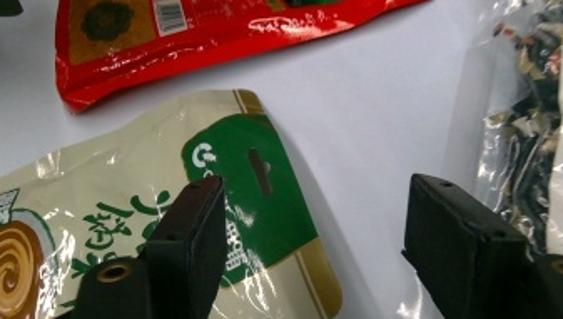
Q: Let me know the depth of the spot at [395, 176]. Use cm. Digits only.
A: 16.2
Q: What's the camera's distance to the spot at [216, 19], in cm? Digits only.
A: 19.8
Q: Not the pixel distance, the real one: how far is the spot at [532, 177] from the spot at [286, 137], in cm? Digits only.
A: 10.4
Q: Out of the spot at [286, 137] and the spot at [269, 182], which is closer in?
A: spot at [269, 182]
Q: depth check: the spot at [336, 194] vs the spot at [532, 177], which is farther
A: spot at [336, 194]
